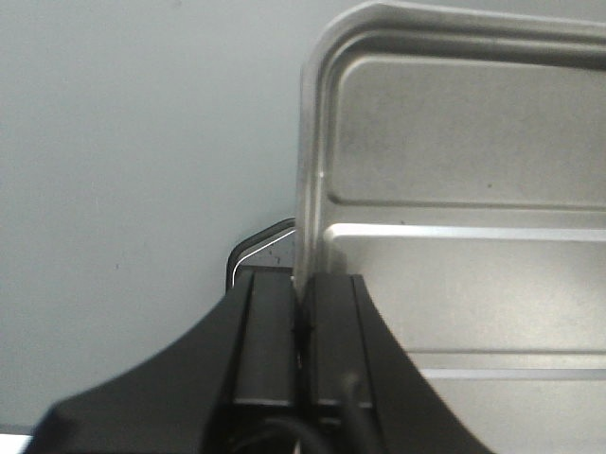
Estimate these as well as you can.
What is the distance between the camera and pixel [168, 237]? A rough figure will do. Reply in plain English.
Maybe 967 mm.
What is the distance between the camera and pixel [524, 97]? A rough figure will do. Reply in plain English.
Maybe 124 mm.
What is the distance between the camera and pixel [408, 381]? A rough figure will do. Reply in plain English.
Maybe 78 mm.
What is the distance between the camera and pixel [486, 299]? A rough figure will do. Reply in plain English.
Maybe 140 mm.
What is the distance between the camera and pixel [103, 359]? A rough figure will do. Reply in plain English.
Maybe 1122 mm.
What is the distance between the camera and pixel [125, 188]? A rough figure will do. Reply in plain English.
Maybe 909 mm.
How far away does pixel [345, 354] sit from the point where this was shot? A rough figure will do. Reply in plain English.
86 mm, roughly.
distance pixel [524, 97] and pixel [103, 359]
A rough figure will do. Reply in plain English.
Best guess: 1189 mm.
